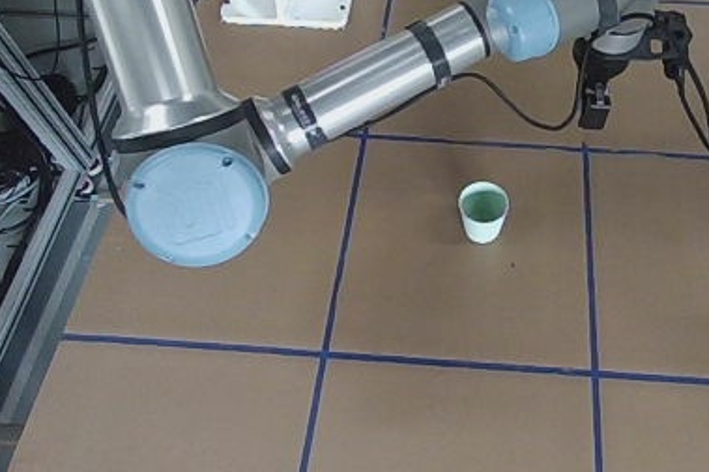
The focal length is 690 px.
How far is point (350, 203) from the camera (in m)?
1.174
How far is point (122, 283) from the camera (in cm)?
108.8
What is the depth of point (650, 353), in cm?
102.6
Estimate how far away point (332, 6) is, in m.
1.432
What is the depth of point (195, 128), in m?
0.596
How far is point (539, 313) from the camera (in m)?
1.060
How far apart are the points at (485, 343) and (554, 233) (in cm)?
22.3
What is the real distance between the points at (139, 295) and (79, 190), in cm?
120.0
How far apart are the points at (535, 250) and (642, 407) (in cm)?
28.3
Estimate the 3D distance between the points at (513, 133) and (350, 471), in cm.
62.2
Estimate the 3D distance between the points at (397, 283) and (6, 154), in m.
1.588
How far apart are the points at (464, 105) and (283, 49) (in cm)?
38.9
